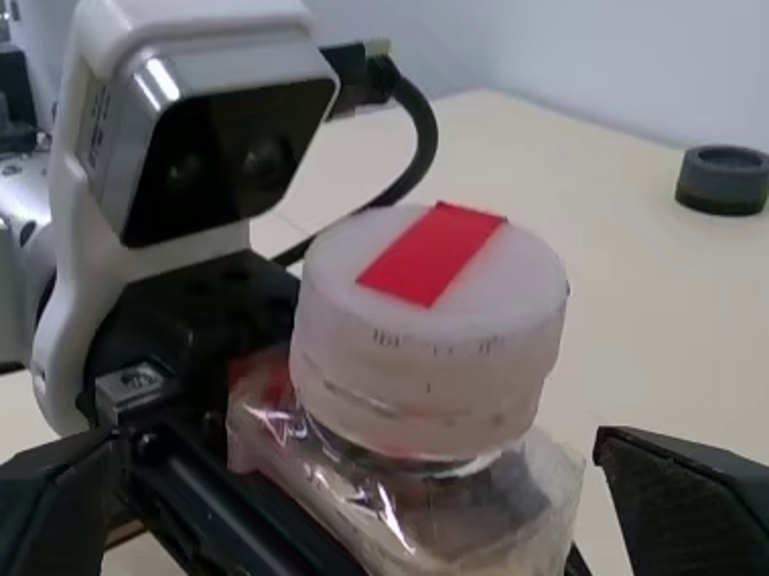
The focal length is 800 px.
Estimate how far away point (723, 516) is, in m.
0.08
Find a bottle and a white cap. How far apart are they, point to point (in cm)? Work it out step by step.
Bottle: at (392, 422), depth ≈ 11.3 cm
White cap: at (437, 372), depth ≈ 10.7 cm
Difference in the image plane ≈ 0.9 cm
Depth difference = 11.3 - 10.7 = 0.6 cm
Total distance = √(difference in the image plane² + depth difference²) = √(0.9² + 0.6²) = 1.1 cm
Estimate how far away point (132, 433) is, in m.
0.16
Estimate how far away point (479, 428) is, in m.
0.11
